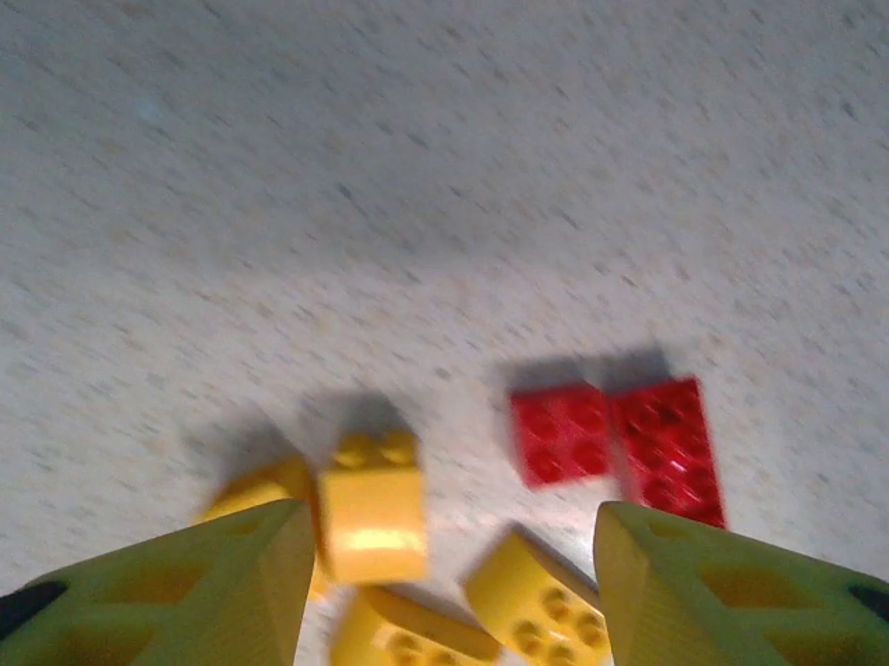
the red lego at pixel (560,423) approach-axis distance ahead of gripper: 86 millimetres
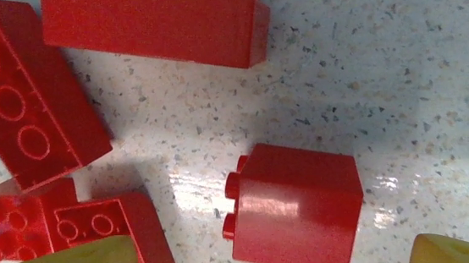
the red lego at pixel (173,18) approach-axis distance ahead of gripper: 28 millimetres
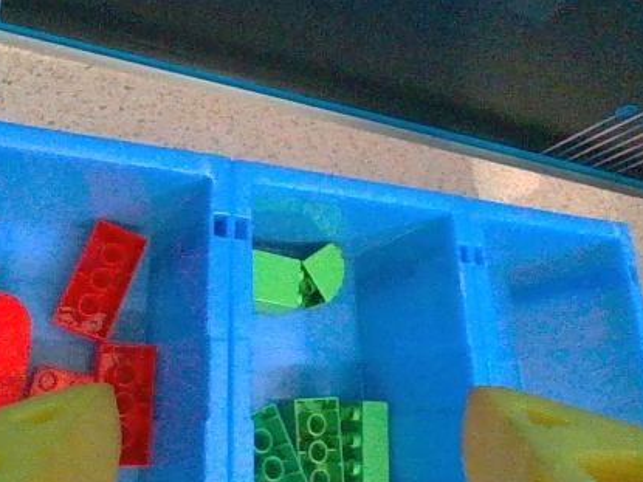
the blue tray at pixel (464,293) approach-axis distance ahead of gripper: 218 millimetres
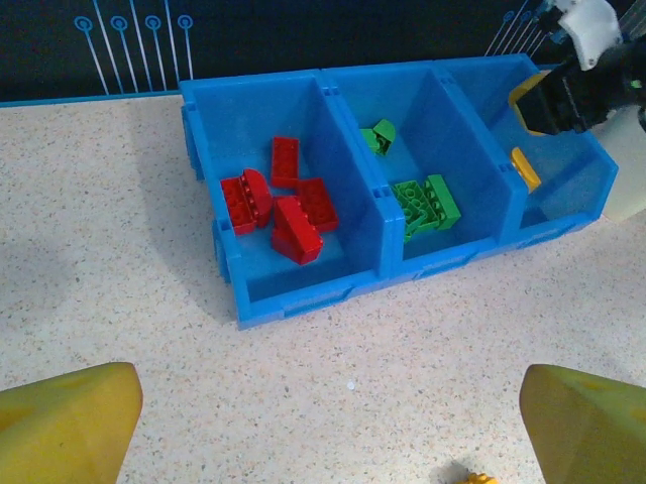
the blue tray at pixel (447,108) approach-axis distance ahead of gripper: 422 millimetres
